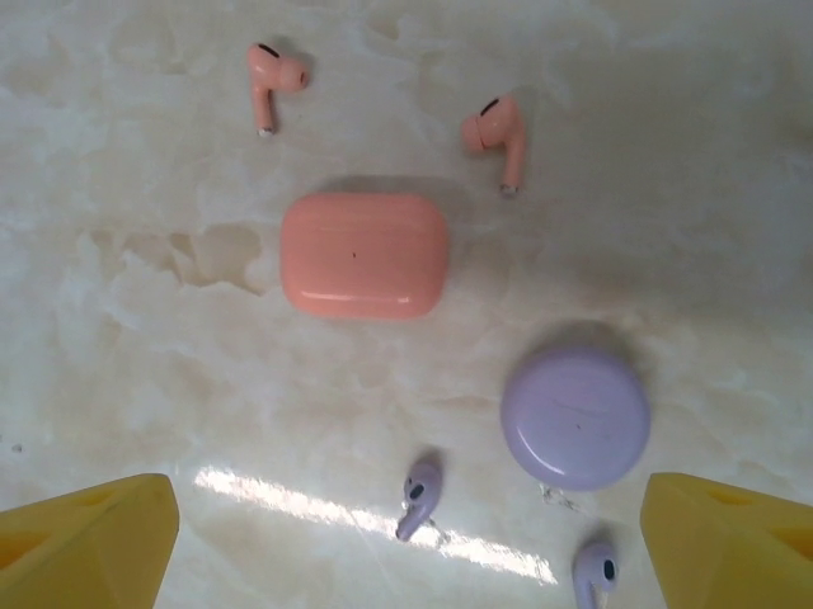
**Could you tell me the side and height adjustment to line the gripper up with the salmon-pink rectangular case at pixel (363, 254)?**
Left: 0.6 inches; up: 0.6 inches

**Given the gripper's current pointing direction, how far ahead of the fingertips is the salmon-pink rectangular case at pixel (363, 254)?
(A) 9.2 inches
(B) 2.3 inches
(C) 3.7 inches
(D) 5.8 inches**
C

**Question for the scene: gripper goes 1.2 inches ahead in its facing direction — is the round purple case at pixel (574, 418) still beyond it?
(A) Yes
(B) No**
A

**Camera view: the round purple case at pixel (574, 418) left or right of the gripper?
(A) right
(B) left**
A

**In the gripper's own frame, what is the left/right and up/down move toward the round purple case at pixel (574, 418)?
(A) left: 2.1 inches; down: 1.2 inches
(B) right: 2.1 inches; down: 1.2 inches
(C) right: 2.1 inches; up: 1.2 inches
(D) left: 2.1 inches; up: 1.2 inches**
B

